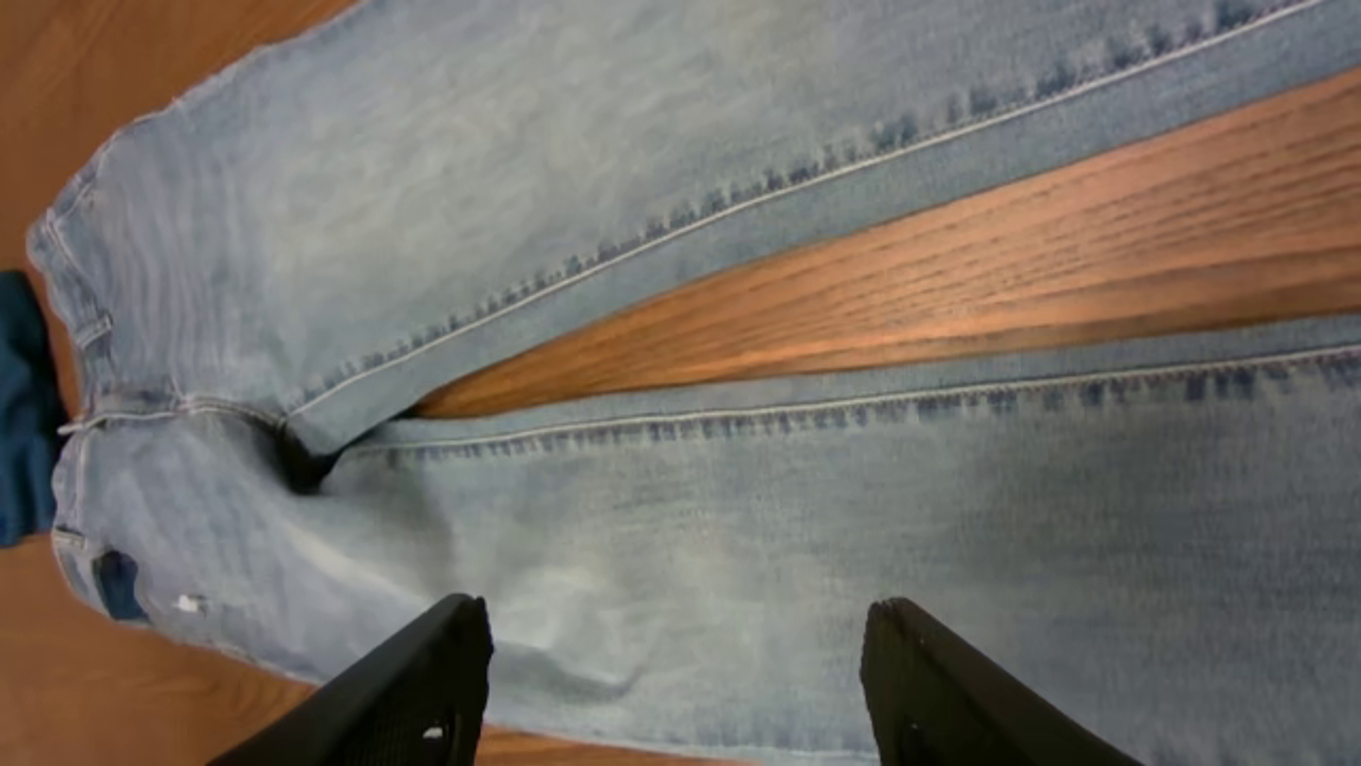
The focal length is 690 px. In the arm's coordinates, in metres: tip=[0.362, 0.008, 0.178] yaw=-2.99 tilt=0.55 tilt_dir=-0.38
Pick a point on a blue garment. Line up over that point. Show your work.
Blue garment: pixel (460, 171)
Where the gripper would land: (909, 402)
Gap right in the picture ≈ -0.227 m
Gap up in the picture ≈ 0.096 m
Picture right, in the arm's axes = (cos(yaw), sin(yaw)) = (cos(-2.99), sin(-2.99)) = (-0.989, -0.151)
Picture up, in the arm's axes = (-sin(yaw), cos(yaw)) = (0.151, -0.989)
Move = gap right · picture right + gap up · picture up = -0.227 · (-0.989, -0.151) + 0.096 · (0.151, -0.989) = (0.239, -0.061) m
New position = tip + move = (0.362, 0.008) + (0.239, -0.061) = (0.601, -0.053) m
Distance to move = √(0.239² + (-0.061)²) = 0.247 m
Lined up to begin with (within 0.02 m)? 0.247 ≥ 0.02, so no
